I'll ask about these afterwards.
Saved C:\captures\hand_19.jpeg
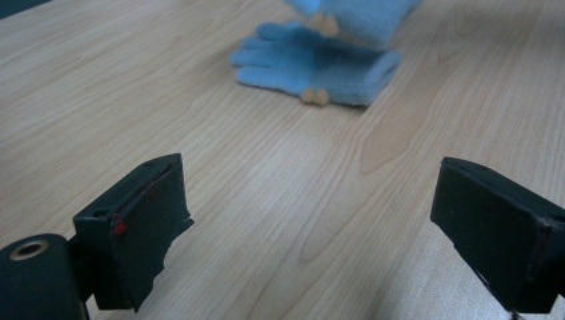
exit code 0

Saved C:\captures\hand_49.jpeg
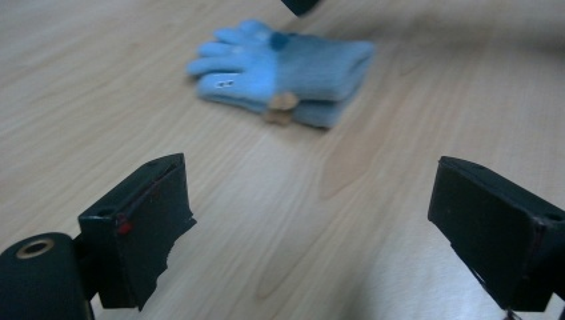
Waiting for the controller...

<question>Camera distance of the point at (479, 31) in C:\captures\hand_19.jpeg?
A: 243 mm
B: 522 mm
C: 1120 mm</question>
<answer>A</answer>
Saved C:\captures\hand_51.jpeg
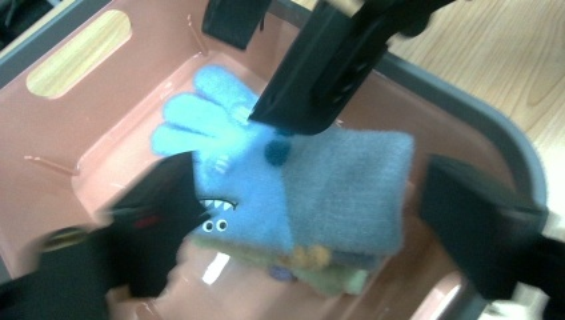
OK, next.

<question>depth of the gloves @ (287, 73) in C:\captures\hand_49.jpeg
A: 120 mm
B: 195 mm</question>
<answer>B</answer>
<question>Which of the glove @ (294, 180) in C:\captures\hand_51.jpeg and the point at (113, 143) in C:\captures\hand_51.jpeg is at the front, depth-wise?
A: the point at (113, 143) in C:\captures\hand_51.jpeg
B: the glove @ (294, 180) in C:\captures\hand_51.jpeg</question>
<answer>B</answer>
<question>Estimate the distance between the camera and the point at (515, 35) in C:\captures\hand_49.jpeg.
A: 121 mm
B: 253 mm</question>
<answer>B</answer>
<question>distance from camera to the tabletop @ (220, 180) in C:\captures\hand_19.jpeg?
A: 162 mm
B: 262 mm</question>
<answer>A</answer>
